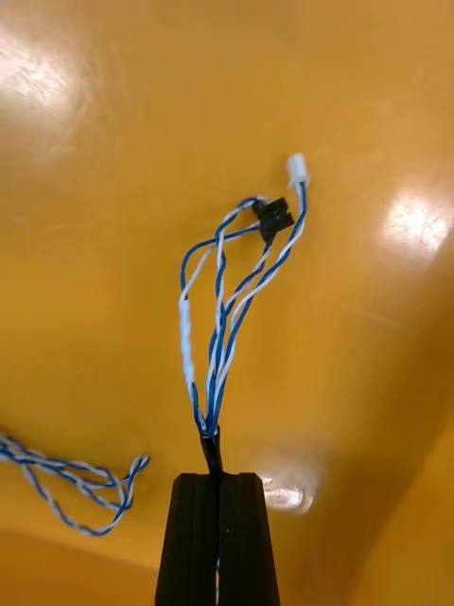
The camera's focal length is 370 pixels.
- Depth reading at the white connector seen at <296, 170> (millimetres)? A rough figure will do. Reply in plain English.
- From the lens, the white connector seen at <296, 170> is about 114 mm away.
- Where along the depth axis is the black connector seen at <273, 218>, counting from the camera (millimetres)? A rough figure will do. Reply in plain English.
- The distance between the lens and the black connector seen at <273, 218> is 114 mm.
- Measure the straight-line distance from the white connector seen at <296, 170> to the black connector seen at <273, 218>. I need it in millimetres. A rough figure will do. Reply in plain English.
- The white connector seen at <296, 170> and the black connector seen at <273, 218> sit about 16 mm from each other.
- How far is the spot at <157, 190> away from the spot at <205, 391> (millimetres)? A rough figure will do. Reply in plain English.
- A string stretched from the spot at <157, 190> to the spot at <205, 391> would measure 70 mm.
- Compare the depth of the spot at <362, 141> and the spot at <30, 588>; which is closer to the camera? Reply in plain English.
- Between the spot at <362, 141> and the spot at <30, 588>, the one closer to the camera is the spot at <362, 141>.
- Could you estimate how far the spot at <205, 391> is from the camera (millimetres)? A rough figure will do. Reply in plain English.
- In this image, the depth of the spot at <205, 391> is roughly 132 mm.
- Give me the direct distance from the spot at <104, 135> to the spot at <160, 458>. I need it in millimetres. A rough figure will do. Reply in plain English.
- The distance separating the spot at <104, 135> and the spot at <160, 458> is roughly 114 mm.
